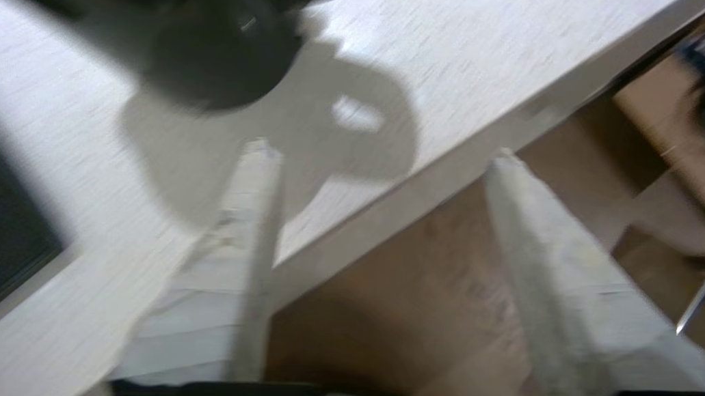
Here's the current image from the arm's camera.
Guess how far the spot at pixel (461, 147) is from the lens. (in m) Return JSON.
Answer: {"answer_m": 0.282}
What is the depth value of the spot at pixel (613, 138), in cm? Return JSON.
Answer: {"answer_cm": 111.3}
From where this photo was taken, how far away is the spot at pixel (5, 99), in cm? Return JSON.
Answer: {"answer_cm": 31.5}
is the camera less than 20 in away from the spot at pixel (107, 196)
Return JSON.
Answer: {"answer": true}
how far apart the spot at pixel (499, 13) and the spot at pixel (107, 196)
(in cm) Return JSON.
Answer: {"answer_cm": 29.2}
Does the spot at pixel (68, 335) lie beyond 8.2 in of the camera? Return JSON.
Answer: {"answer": true}
